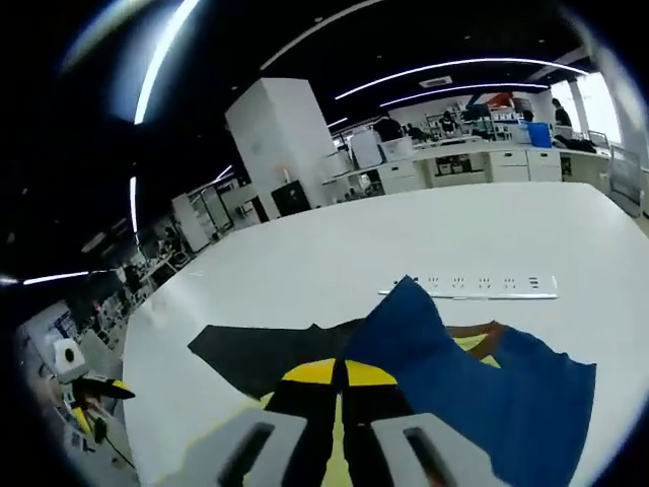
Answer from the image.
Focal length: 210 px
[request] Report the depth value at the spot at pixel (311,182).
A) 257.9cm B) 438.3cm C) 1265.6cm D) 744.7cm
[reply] A) 257.9cm
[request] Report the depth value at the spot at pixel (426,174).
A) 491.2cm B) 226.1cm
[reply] B) 226.1cm
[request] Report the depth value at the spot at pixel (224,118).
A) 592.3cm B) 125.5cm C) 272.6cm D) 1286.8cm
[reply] C) 272.6cm
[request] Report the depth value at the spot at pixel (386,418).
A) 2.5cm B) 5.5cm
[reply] B) 5.5cm
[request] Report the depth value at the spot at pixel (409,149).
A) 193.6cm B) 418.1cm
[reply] A) 193.6cm
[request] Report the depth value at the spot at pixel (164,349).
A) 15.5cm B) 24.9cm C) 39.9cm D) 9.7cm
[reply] C) 39.9cm
